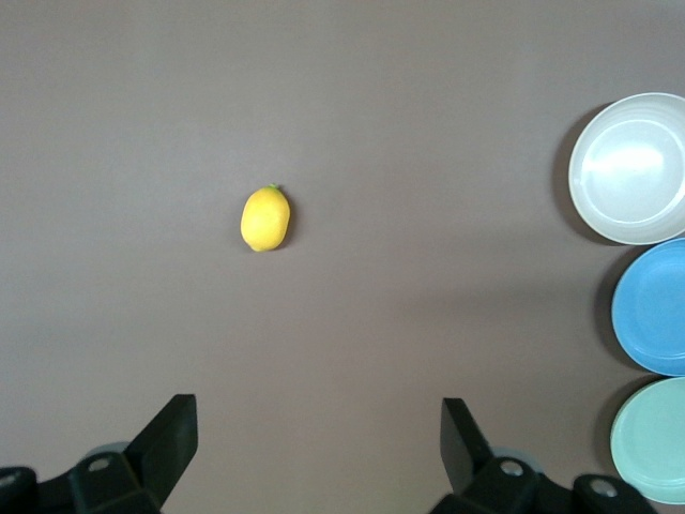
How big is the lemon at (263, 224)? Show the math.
True size ≈ 9.4 cm
Endpoints: (257, 250), (274, 184)
Apparent size = √((274 − 257)² + (250 − 184)²) = 68 px
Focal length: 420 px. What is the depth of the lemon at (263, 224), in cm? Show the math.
Depth = focal length × true size ÷ apparent size = 420 × 9.4 ÷ 68 = 58.1 cm
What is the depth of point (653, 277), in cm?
58.1
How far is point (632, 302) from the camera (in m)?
0.586
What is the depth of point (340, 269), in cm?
60.5
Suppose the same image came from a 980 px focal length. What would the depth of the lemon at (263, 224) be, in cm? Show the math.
Depth = focal length × true size ÷ apparent size = 980 × 9.4 ÷ 68 = 135.5 cm
